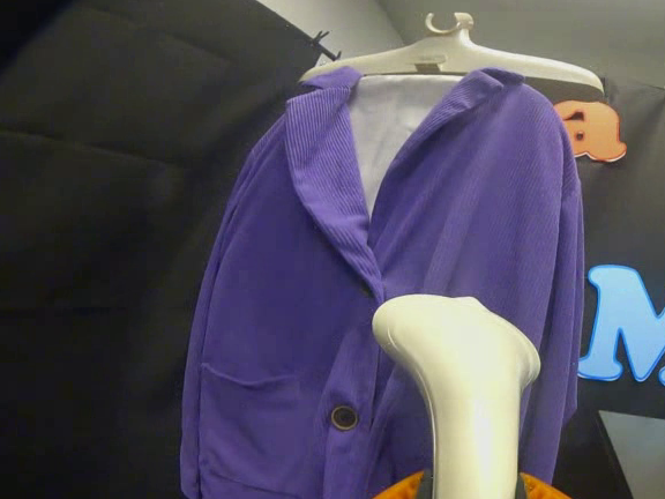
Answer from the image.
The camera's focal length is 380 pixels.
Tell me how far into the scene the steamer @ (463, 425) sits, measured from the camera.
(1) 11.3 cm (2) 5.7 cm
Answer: 1
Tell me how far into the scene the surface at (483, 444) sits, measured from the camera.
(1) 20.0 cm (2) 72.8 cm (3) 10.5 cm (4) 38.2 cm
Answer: 3
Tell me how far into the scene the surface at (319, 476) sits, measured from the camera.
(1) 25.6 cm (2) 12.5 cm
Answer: 1
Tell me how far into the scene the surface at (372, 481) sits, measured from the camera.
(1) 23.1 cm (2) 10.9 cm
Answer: 1
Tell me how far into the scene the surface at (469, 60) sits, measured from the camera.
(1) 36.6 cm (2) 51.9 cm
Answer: 1
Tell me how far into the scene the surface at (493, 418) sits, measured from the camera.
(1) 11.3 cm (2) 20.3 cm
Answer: 1
